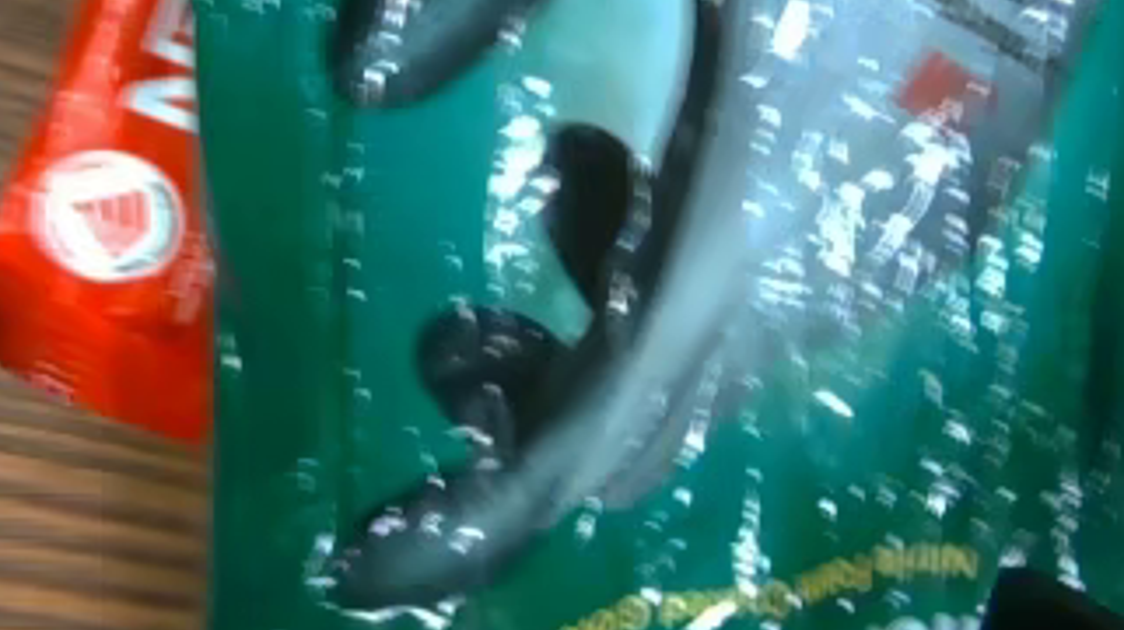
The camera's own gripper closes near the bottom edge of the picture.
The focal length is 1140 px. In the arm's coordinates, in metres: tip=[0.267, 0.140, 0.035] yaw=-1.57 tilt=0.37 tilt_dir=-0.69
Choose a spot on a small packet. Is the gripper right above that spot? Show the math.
Small packet: pixel (82, 264)
Going straight down, the gripper lands at: (373, 511)
Error right in the picture ~ -0.028 m
Error up in the picture ~ 0.024 m
Picture right, in the arm's axes = (cos(yaw), sin(yaw)) = (cos(-1.57), sin(-1.57)) = (0.001, -1.000)
Picture up, in the arm's axes = (-sin(yaw), cos(yaw)) = (1.000, 0.001)
Move = error right * picture right + error up * picture up = -0.028 * (0.001, -1.000) + 0.024 * (1.000, 0.001) = (0.024, 0.028) m
Target = tip + move = (0.267, 0.140) + (0.024, 0.028) = (0.291, 0.168) m
Length of the move = sqrt(0.024**2 + 0.028**2) = 0.037 m
Lined up (within 0.02 m)? 0.037 >= 0.02, so no
